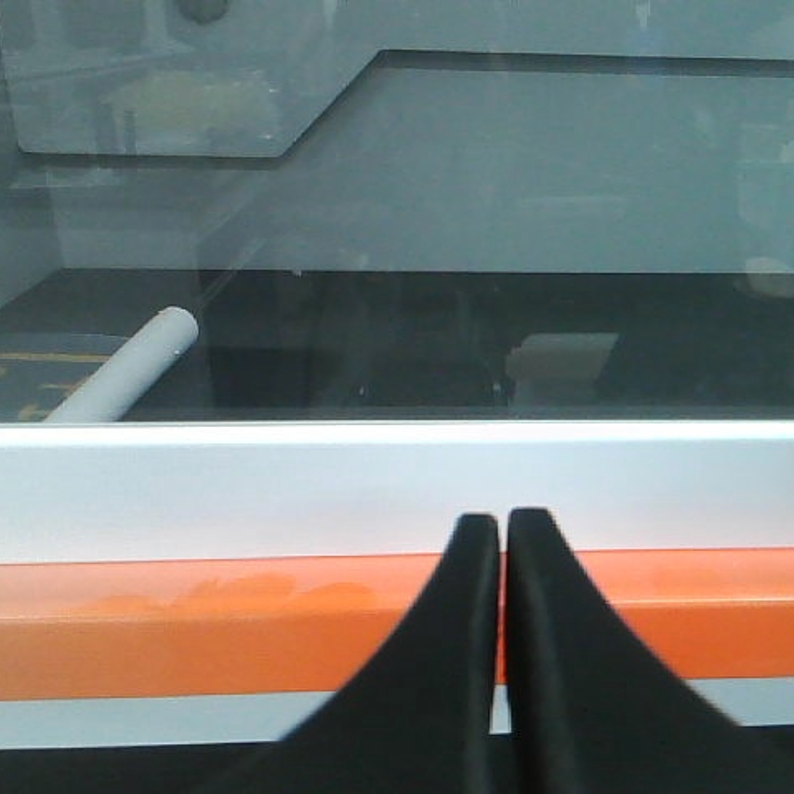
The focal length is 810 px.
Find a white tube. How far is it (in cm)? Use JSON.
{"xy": [166, 338], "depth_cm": 67.7}
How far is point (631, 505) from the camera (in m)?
0.215
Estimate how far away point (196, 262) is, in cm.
96.4
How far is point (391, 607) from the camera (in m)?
0.198
